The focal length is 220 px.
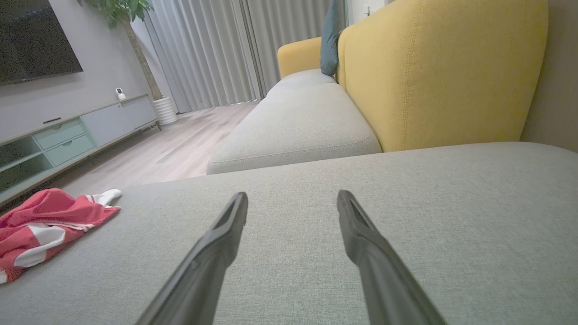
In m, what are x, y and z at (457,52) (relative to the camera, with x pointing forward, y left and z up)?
(0.441, -0.344, 0.263)

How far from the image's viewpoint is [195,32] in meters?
3.380

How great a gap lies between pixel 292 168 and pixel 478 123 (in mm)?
446

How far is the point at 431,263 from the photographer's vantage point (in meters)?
0.220

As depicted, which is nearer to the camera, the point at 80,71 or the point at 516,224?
the point at 516,224

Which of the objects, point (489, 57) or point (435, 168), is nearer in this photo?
point (435, 168)

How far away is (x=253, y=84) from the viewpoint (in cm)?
363.8

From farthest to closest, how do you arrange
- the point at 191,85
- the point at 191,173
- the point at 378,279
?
the point at 191,85, the point at 191,173, the point at 378,279

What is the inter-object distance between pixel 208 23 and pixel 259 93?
1.242m

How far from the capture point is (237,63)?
3.533 metres

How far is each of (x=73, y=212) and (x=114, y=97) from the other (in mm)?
3188

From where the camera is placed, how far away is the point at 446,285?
0.200 meters

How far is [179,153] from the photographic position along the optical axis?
6.527ft

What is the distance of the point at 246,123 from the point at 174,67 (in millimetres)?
3627

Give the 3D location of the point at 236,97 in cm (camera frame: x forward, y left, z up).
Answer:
(380.1, 90.6, 143.0)

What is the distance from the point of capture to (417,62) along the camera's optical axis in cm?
47.0

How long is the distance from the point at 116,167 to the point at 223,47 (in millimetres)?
2496

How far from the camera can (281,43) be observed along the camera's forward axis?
11.007 ft

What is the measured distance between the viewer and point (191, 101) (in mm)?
3923

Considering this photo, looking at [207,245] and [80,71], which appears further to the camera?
[80,71]

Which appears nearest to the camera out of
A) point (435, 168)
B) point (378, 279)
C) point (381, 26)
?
point (378, 279)

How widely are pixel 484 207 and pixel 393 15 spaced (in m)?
0.515

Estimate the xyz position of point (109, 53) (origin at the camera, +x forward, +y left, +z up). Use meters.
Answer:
(2.720, 2.287, 1.622)
